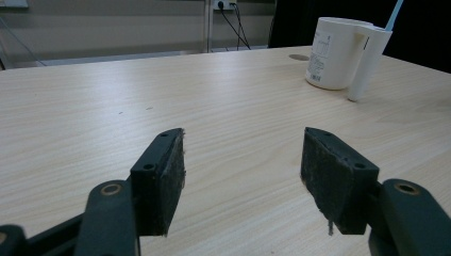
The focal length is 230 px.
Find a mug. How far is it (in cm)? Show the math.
Location: (350, 41)
Endpoints: (313, 42), (376, 67)
Size in the image = √((376 - 313)² + (67 - 42)²) = 68 px
True size ≈ 9.3 cm
Distance = focal length · true size / size in the image = 230 · 9.3 / 68 = 31.5 cm
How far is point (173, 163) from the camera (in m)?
0.085
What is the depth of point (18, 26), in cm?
109.8
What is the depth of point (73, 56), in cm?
127.1
